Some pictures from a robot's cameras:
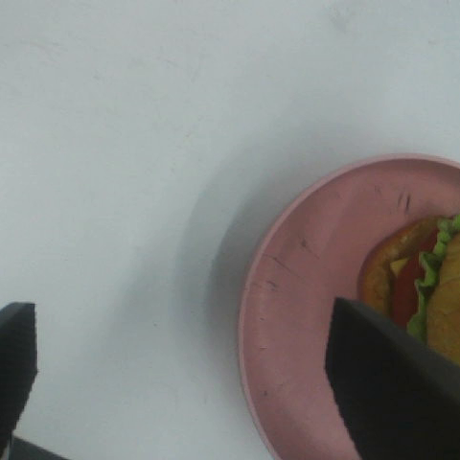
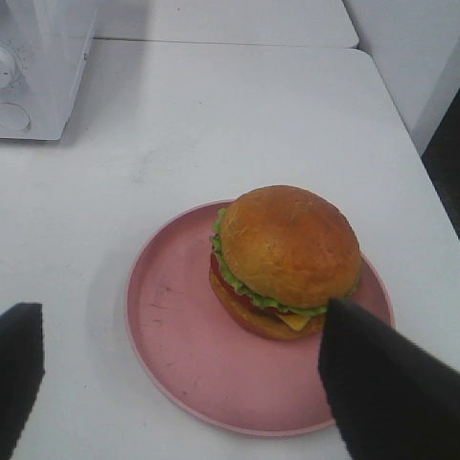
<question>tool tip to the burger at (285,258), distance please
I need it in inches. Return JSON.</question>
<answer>{"result_in": 8.3}</answer>
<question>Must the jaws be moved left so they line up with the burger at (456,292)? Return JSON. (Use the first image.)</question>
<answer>{"result": false}</answer>
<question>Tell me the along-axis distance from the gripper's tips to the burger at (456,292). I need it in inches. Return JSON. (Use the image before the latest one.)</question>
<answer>{"result_in": 3.5}</answer>
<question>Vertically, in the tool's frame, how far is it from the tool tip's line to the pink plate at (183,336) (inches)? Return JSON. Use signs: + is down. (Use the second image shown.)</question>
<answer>{"down_in": 6.1}</answer>
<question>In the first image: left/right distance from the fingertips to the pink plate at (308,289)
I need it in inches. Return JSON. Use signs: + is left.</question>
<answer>{"left_in": -3.1}</answer>
